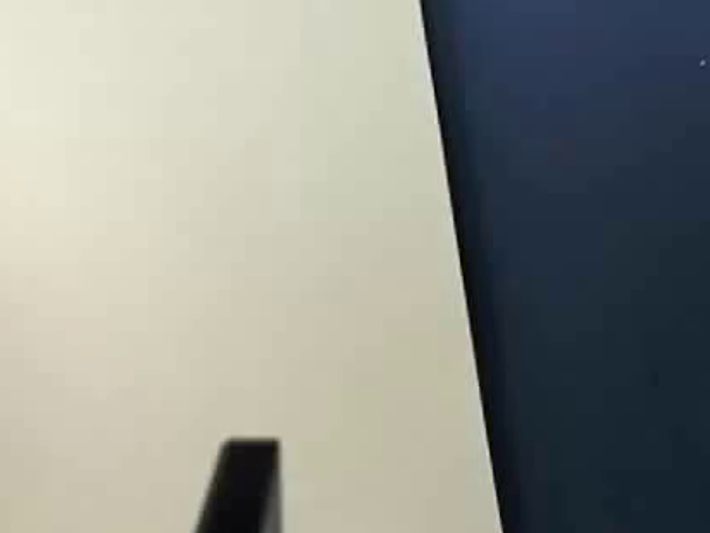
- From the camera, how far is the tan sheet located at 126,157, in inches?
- The depth of the tan sheet located at 126,157 is 24.0 in.
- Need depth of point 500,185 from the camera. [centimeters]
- Point 500,185 lies at roughly 57.2 cm from the camera.
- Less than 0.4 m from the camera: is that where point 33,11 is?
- no
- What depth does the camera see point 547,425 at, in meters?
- The estimated depth of point 547,425 from the camera is 0.616 m.
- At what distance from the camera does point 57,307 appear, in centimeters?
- Along the camera's viewing axis, point 57,307 is 65.7 cm out.
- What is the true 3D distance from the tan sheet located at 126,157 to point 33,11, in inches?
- Between the tan sheet located at 126,157 and point 33,11, the distance is 3.0 in.
